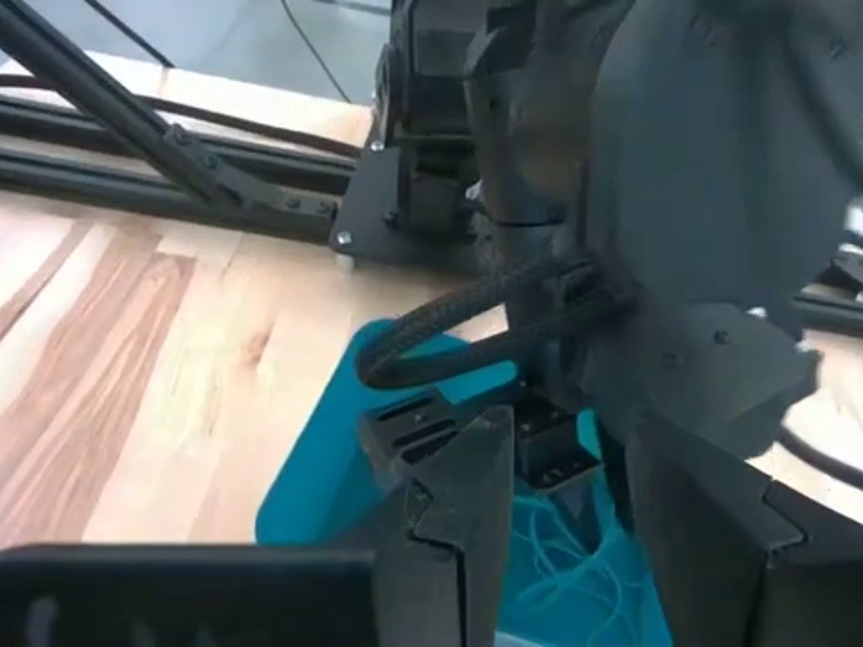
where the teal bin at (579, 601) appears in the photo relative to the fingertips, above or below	below
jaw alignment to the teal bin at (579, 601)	right by 20 millimeters, then down by 170 millimeters
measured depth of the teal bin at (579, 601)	285 millimeters
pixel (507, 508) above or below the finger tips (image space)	below
